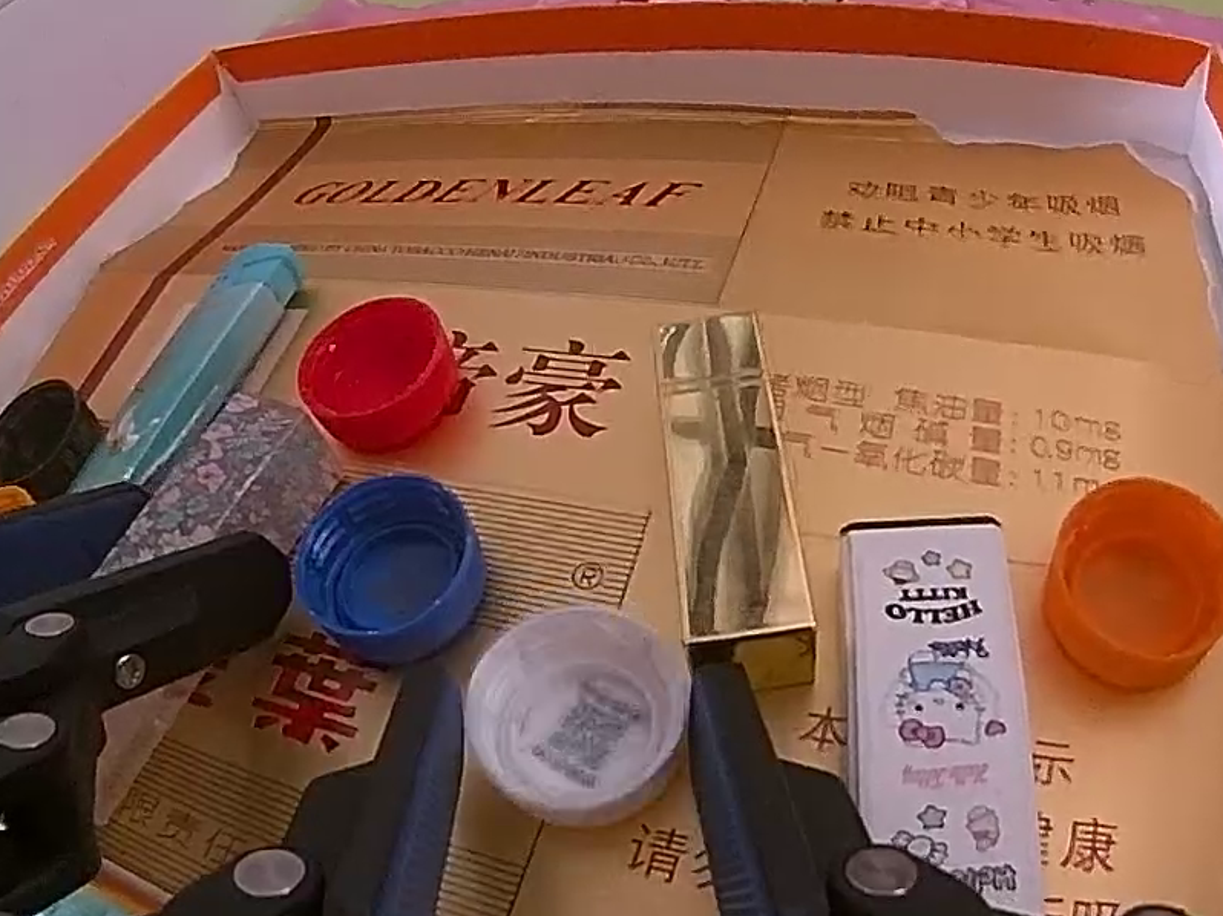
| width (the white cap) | 0.03 m. |
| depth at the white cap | 0.12 m. |
